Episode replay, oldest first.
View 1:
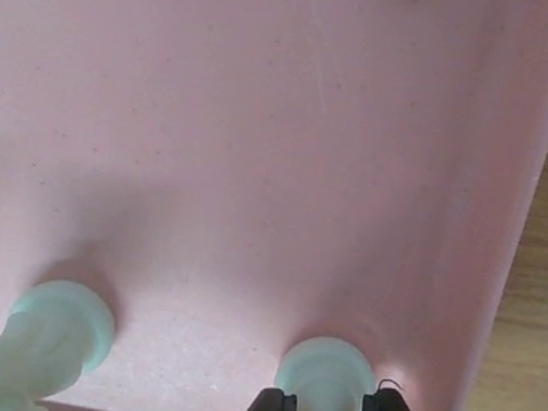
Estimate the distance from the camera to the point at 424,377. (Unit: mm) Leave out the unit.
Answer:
102
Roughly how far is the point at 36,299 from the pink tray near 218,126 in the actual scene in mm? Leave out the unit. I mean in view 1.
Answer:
43
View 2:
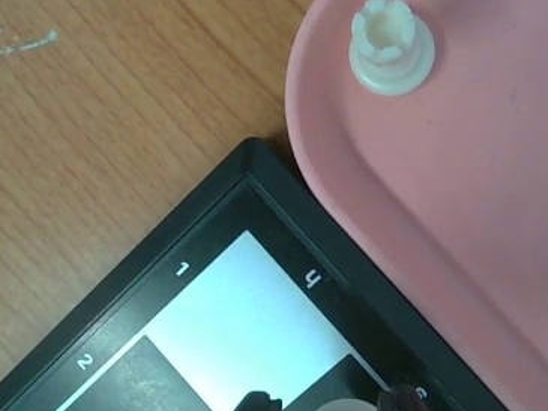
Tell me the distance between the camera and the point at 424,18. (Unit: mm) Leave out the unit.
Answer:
124
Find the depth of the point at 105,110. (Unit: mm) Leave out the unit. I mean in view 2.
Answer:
146
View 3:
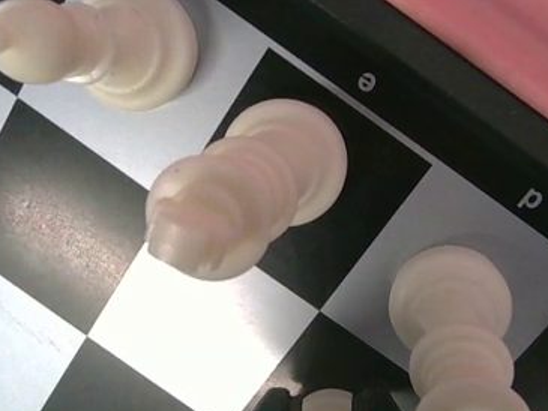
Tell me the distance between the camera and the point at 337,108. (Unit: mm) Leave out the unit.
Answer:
92
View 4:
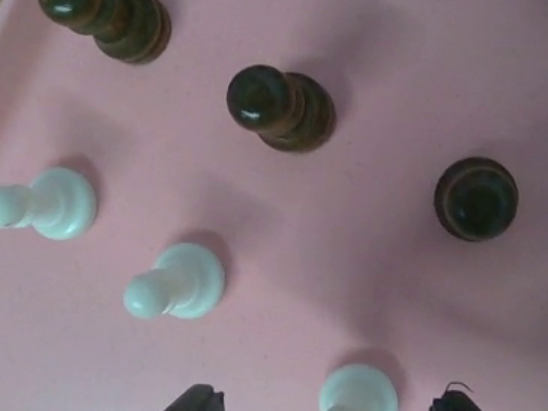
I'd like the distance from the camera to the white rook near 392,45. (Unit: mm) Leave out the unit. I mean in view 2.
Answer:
100
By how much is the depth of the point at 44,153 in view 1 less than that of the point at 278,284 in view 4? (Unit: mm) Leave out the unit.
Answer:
23
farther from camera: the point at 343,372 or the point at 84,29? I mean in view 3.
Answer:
point at 343,372
